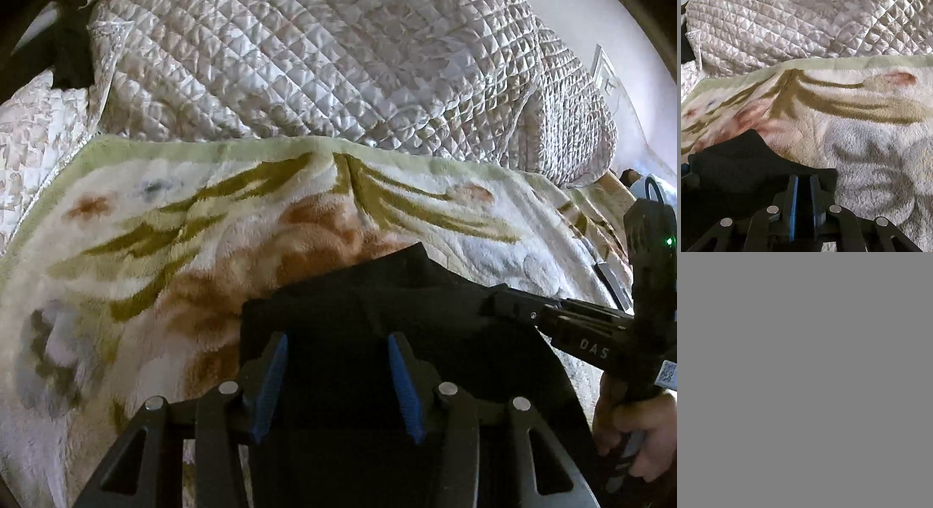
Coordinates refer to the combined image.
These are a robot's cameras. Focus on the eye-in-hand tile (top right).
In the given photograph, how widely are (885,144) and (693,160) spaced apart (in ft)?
0.778

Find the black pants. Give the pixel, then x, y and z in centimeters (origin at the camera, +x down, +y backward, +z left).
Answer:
(745,164), at (3.9, -14.3, 6.3)

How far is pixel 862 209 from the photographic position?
0.099 m

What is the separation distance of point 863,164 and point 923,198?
66 mm

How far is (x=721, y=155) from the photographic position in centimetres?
15.6

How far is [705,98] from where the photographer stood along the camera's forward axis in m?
0.365

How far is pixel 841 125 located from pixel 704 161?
174 mm

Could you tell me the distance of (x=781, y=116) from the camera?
0.214 meters

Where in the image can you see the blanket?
[902, 149]

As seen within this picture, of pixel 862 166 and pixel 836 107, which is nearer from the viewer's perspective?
pixel 862 166

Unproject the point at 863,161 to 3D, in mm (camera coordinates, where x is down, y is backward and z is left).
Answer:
(32, -129, -52)

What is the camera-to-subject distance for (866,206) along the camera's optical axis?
3.91 inches

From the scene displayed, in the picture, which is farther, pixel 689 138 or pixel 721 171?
pixel 689 138

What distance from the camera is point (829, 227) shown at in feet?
0.207

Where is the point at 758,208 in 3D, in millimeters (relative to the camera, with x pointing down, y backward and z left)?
(70, -111, 43)

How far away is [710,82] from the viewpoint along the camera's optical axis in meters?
0.431

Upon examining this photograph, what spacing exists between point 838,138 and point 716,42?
0.500m

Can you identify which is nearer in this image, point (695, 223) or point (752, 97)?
point (695, 223)

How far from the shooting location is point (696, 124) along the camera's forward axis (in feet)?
0.932
